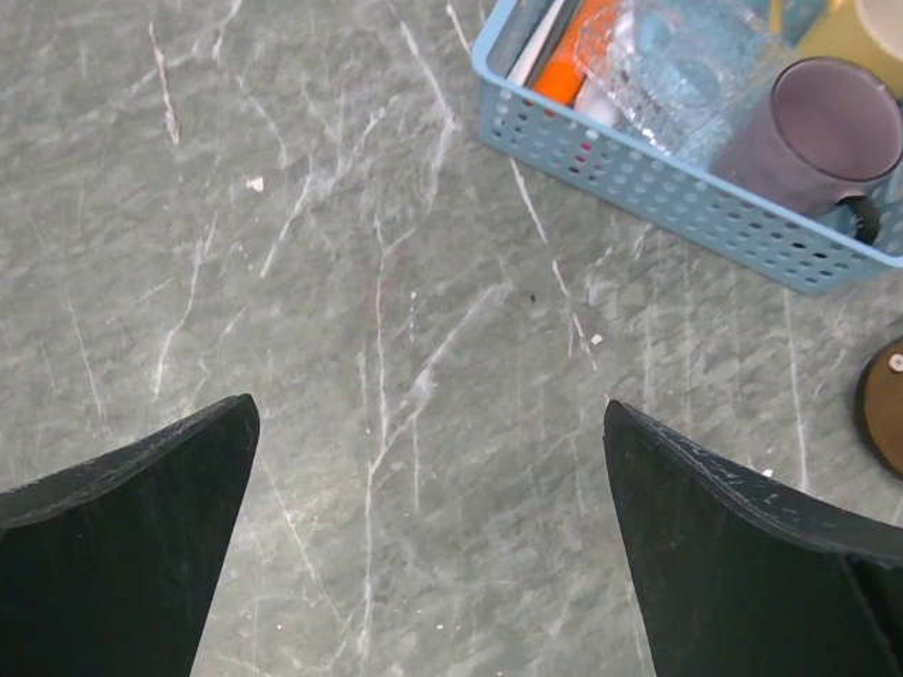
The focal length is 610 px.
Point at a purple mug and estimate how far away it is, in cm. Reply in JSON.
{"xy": [817, 144], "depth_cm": 37.4}
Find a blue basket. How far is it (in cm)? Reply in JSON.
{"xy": [804, 253], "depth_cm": 38.4}
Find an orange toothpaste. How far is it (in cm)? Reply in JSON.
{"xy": [560, 81], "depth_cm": 42.7}
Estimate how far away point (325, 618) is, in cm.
36.1
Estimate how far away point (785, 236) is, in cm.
37.6
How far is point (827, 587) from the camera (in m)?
0.060
